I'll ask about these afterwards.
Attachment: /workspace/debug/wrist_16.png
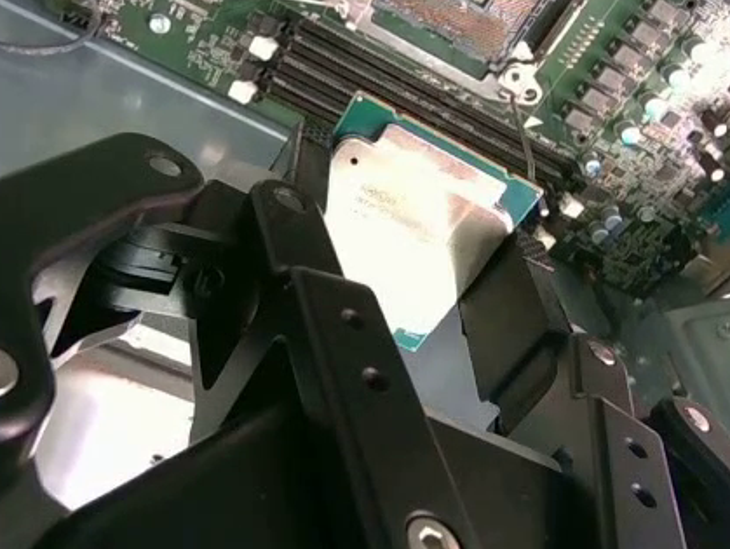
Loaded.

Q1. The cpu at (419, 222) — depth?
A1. 5.8in.

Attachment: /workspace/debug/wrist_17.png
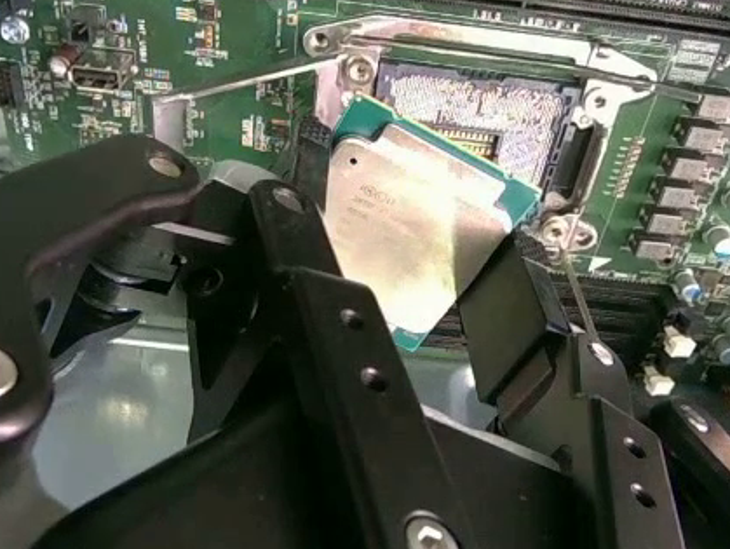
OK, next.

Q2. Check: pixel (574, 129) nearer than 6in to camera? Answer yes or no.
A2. no

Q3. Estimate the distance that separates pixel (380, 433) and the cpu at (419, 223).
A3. 3.0in

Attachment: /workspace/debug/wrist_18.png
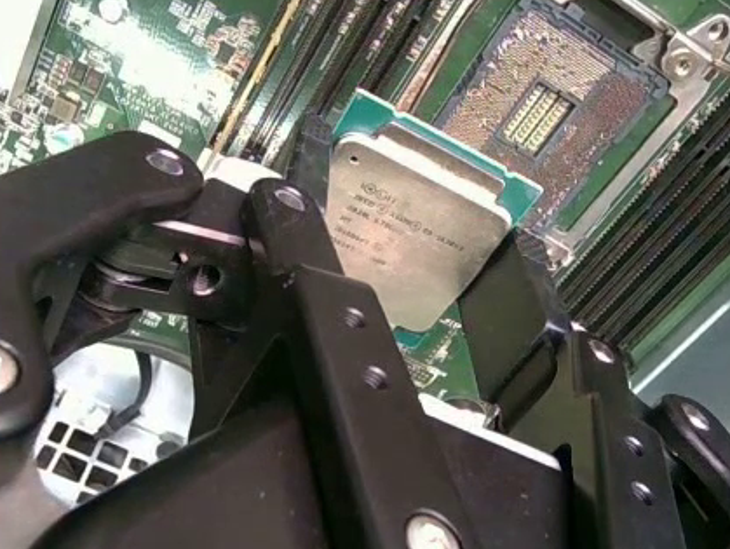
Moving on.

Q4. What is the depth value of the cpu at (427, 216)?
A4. Close to 5.9in.

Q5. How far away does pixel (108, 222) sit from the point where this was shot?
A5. It's roughly 3.5in from the lens.

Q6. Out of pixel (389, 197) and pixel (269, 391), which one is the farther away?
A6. That would be pixel (389, 197).

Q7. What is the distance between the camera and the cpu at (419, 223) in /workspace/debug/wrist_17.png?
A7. 5.8in or so.

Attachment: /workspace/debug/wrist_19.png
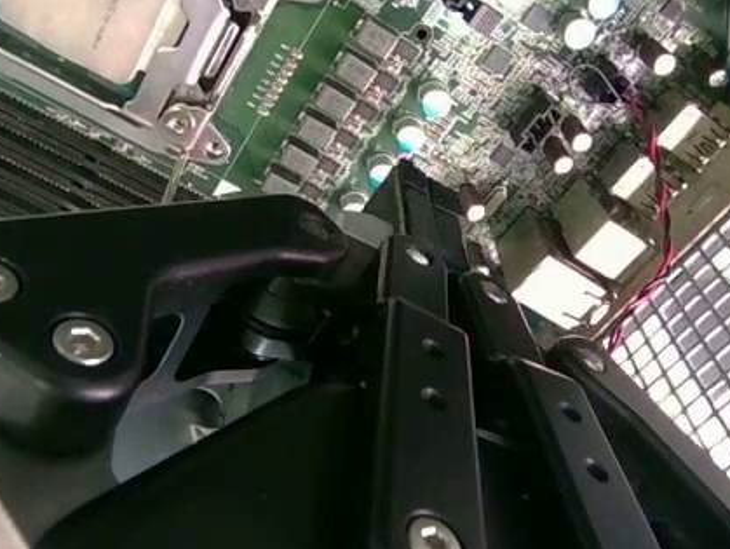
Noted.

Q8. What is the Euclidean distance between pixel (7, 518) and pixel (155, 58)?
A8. Approximately 5.6in.

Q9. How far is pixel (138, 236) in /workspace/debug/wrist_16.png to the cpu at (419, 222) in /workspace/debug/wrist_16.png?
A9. They're about 2.5in apart.

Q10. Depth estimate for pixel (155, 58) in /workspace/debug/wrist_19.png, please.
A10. Pixel (155, 58) in /workspace/debug/wrist_19.png sits about 7.1in away.

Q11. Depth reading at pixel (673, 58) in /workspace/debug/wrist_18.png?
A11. About 7.4in from the camera.

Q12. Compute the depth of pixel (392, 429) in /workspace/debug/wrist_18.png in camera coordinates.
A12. 3.0in.

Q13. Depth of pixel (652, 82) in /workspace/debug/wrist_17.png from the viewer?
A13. That's 7.0in.

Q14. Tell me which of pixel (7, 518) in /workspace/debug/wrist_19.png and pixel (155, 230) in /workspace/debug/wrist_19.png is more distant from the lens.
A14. Pixel (155, 230) in /workspace/debug/wrist_19.png lies farther out.

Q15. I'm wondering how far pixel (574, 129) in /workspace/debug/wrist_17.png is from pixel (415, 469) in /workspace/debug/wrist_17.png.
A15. Somewhere around 6.2in.

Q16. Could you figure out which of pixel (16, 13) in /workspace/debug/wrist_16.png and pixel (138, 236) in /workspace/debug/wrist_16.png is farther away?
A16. Pixel (16, 13) in /workspace/debug/wrist_16.png is deeper.

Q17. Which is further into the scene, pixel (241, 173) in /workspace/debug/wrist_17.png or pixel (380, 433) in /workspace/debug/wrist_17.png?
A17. The farther one is pixel (241, 173) in /workspace/debug/wrist_17.png.

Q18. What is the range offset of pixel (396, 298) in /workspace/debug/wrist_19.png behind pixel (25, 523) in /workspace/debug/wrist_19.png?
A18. By about 1.5in.

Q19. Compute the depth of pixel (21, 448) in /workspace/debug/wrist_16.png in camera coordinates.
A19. 2.5in.

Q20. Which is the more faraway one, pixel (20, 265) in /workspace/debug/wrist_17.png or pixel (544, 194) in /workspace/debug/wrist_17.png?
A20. Pixel (544, 194) in /workspace/debug/wrist_17.png is the more distant one.

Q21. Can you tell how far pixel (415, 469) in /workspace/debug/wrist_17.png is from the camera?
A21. Estimated at 2.9in.

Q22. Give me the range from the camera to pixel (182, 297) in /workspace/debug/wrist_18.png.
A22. Looks like 4.3in.

